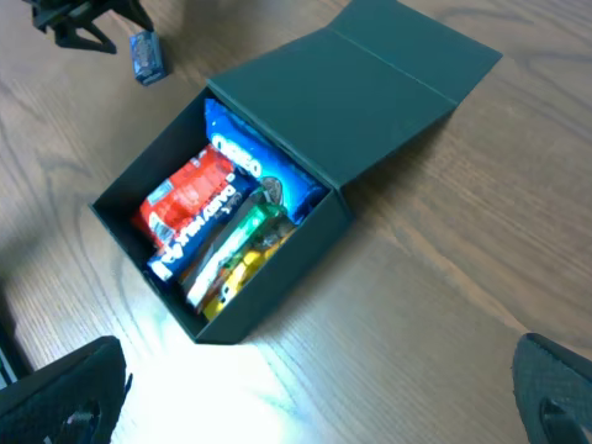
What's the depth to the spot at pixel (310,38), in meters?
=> Approx. 0.483 meters
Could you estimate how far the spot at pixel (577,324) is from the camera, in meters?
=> Approx. 0.327 meters
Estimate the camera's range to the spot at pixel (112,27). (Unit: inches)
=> Approx. 24.8 inches
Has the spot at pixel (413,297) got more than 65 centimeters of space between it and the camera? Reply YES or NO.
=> NO
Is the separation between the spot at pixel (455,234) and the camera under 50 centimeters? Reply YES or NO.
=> YES
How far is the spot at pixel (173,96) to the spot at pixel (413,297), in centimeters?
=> Approx. 40.6 centimeters
